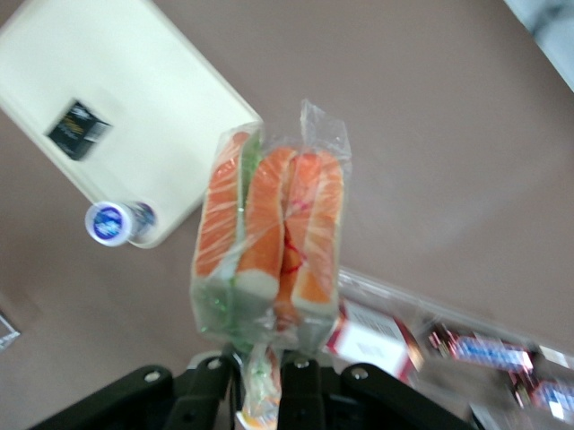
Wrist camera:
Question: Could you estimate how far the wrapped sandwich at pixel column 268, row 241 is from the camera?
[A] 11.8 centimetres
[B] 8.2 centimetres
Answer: [A]

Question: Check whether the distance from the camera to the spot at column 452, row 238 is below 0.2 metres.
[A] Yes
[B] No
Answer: [B]

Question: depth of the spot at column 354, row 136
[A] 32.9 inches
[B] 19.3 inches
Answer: [B]

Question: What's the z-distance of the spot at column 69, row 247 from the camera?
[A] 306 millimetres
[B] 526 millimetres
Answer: [B]

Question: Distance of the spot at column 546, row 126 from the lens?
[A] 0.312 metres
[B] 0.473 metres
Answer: [B]

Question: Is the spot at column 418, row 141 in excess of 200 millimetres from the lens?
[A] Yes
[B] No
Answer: [A]

